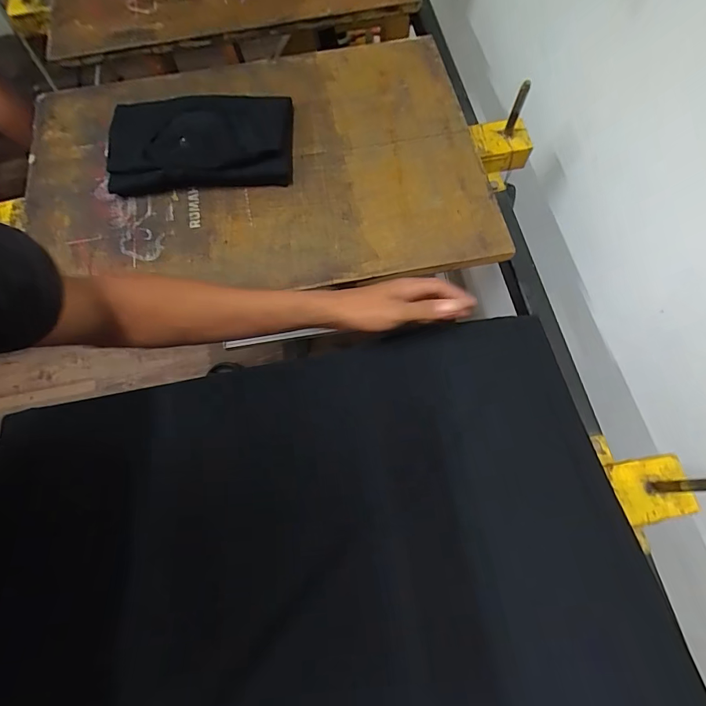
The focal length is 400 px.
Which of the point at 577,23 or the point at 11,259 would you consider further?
the point at 577,23

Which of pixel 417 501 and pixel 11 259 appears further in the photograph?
pixel 417 501

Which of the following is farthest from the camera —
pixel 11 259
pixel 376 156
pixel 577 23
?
pixel 577 23

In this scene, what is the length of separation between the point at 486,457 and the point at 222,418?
0.930ft

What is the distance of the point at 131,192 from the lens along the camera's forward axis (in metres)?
0.53

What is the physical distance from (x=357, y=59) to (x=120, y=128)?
1.175ft

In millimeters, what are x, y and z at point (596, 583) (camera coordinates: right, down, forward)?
(222, 210, 364)

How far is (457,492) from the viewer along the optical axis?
0.41 m

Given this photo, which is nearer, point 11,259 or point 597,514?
point 11,259

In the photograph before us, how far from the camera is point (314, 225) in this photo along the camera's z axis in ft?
1.64

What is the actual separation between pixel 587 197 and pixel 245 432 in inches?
24.98

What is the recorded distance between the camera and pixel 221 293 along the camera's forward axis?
393 mm

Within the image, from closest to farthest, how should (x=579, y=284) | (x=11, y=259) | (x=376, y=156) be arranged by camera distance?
1. (x=11, y=259)
2. (x=376, y=156)
3. (x=579, y=284)

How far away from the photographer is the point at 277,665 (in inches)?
14.93

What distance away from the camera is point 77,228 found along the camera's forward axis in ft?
1.70

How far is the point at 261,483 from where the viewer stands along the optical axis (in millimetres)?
432

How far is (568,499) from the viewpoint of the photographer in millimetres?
390

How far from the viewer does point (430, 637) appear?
384 millimetres

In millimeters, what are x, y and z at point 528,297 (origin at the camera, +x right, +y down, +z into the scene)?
(235, -75, 533)

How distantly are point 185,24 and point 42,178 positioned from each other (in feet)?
1.11

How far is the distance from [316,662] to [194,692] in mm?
111

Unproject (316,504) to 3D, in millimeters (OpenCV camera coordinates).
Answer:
(-40, 163, 429)

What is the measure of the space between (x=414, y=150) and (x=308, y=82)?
0.688ft
